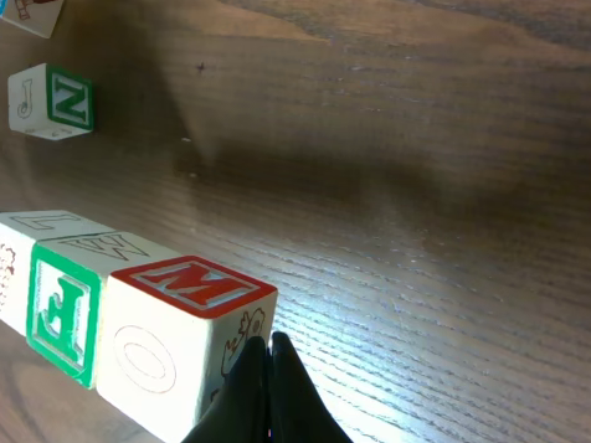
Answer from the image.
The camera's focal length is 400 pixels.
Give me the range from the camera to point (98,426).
about 8.3 in

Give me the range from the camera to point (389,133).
about 6.3 in

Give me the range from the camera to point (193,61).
about 7.5 in

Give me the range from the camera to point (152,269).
about 4.0 in

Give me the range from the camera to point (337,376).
about 6.5 in

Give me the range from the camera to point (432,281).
about 6.0 in

